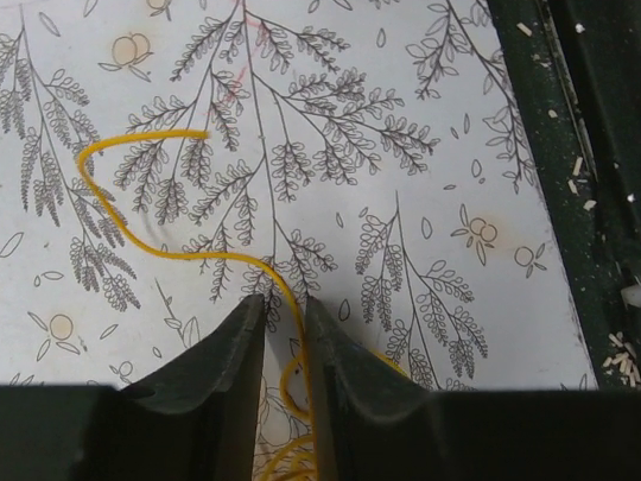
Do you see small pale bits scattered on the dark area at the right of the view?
Yes, there are small pale bits scattered on the dark area at the right.
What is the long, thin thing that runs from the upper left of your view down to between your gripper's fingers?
It is a yellow-orange cord.
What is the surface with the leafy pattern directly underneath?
It is under the yellow cord.
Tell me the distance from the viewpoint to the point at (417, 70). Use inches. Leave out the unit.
5.8
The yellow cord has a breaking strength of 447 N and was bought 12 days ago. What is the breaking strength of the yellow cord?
The yellow cord's breaking strength is 447 N.
